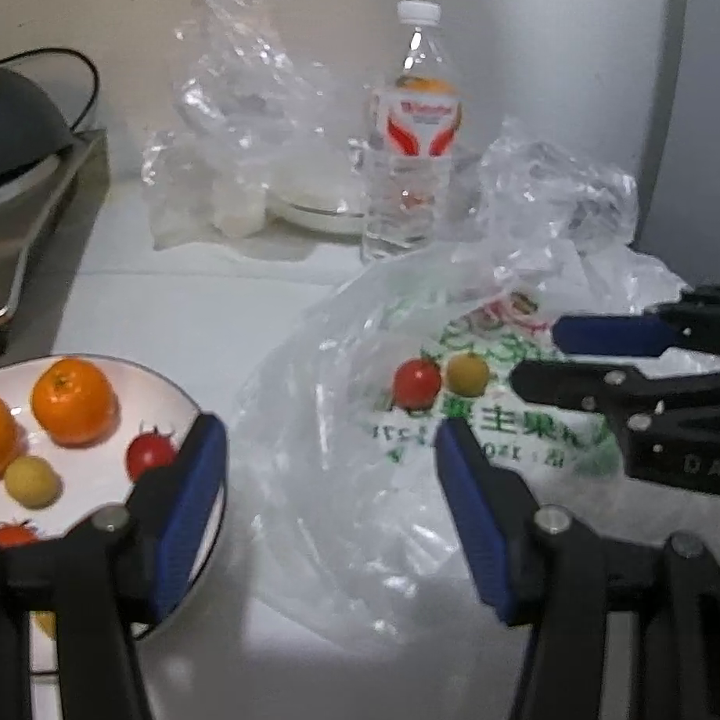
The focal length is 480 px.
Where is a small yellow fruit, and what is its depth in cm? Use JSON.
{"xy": [33, 481], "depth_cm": 17.3}
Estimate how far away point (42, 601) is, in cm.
6.3
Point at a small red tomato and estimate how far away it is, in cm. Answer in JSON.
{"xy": [415, 383], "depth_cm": 25.7}
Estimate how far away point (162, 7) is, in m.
0.503
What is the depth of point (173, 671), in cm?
13.5
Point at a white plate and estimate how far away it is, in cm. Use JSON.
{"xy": [94, 478], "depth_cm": 20.2}
